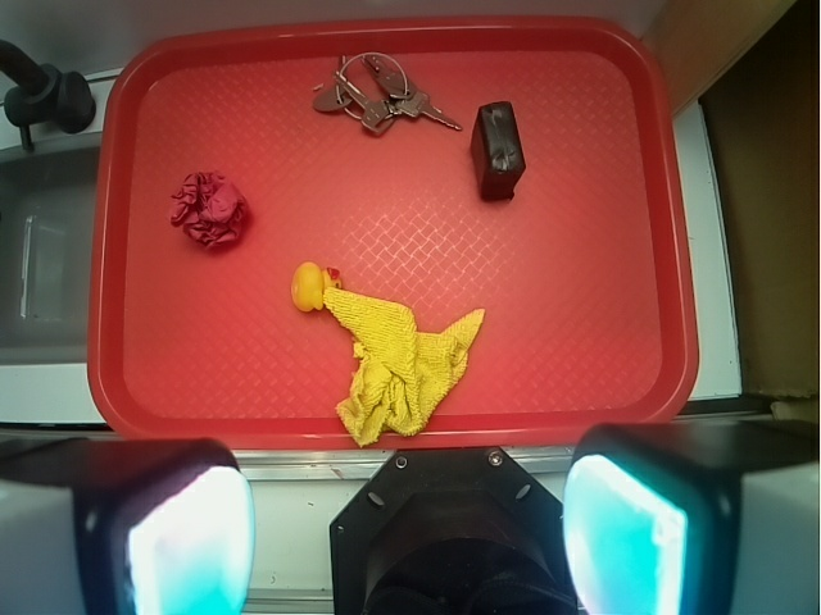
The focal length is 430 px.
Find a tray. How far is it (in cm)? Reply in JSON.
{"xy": [128, 255], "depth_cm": 29.3}
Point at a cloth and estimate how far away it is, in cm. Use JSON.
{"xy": [399, 364], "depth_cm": 26.1}
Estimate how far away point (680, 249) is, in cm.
27.3
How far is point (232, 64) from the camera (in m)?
0.307
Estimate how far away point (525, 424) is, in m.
0.268
